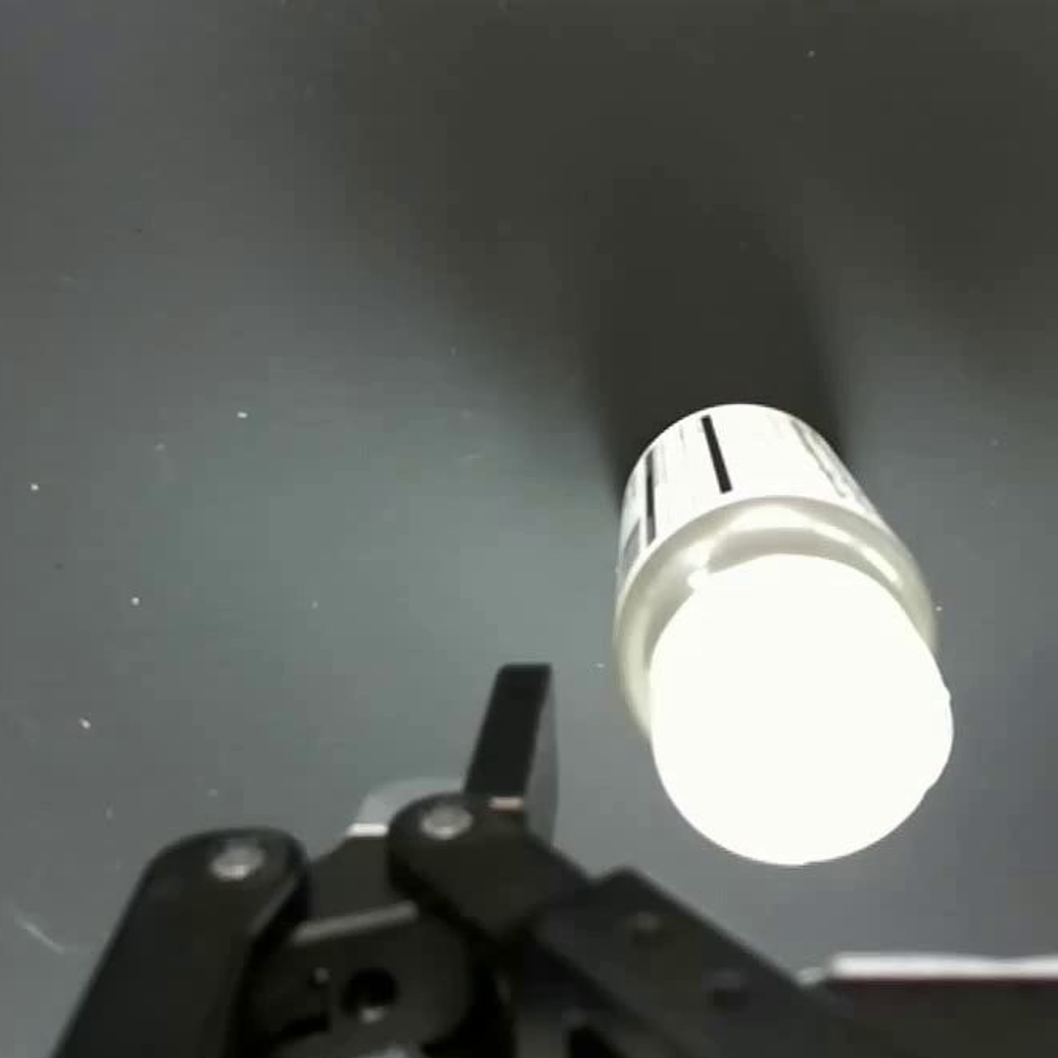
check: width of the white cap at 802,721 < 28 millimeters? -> No.
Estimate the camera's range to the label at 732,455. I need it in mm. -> 209 millimeters.
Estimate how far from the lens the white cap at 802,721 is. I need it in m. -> 0.159 meters.
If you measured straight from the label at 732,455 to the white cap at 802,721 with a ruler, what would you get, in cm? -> 6.5 centimeters.
